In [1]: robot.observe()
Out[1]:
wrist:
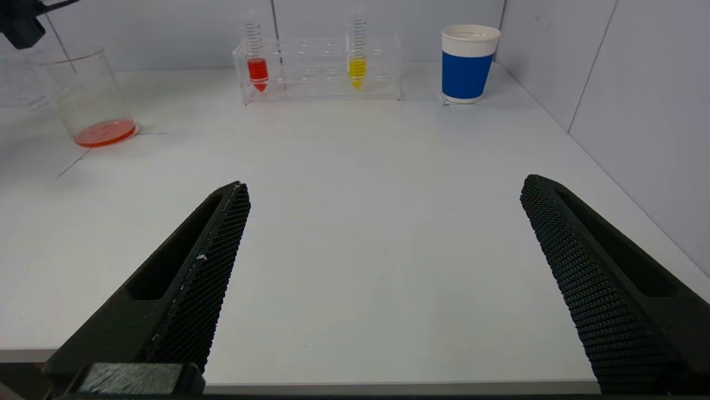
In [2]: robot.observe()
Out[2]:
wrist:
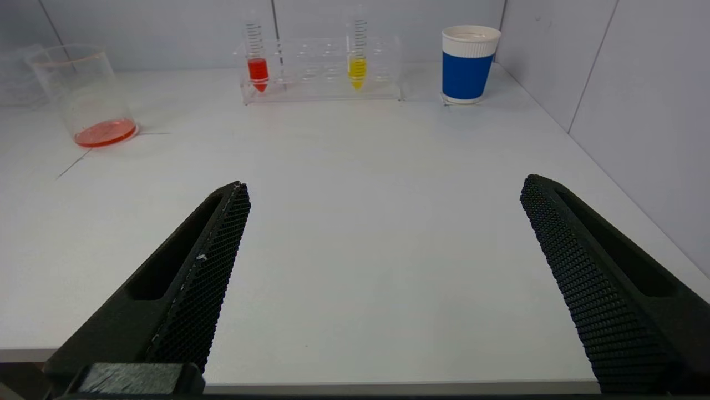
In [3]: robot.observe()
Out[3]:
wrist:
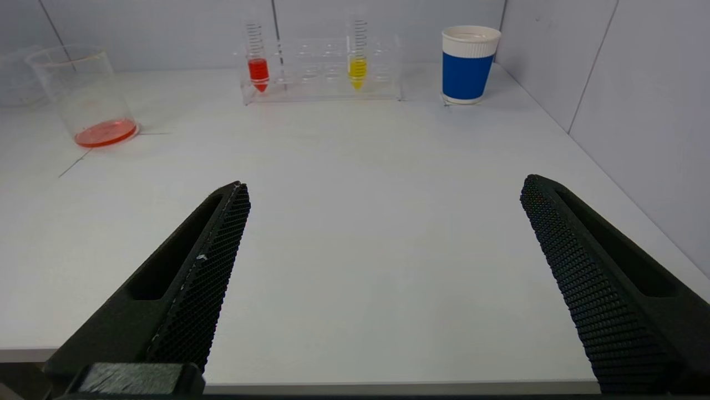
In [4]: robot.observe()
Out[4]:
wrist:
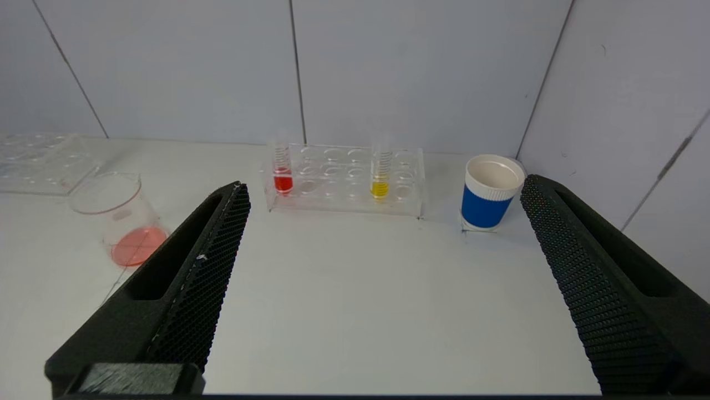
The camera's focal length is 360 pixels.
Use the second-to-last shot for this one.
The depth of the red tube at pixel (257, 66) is 52 centimetres.
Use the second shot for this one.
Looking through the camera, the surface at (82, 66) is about 40 centimetres away.
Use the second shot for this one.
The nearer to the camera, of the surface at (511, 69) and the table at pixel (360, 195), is the table at pixel (360, 195).
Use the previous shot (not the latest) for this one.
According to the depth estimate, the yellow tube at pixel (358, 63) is 52 centimetres from the camera.
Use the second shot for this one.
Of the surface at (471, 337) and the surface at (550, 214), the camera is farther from the surface at (471, 337).
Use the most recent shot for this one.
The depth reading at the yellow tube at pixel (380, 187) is 52 centimetres.
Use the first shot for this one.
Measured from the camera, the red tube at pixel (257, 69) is 53 centimetres away.
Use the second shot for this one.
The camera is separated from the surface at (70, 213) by 35 centimetres.
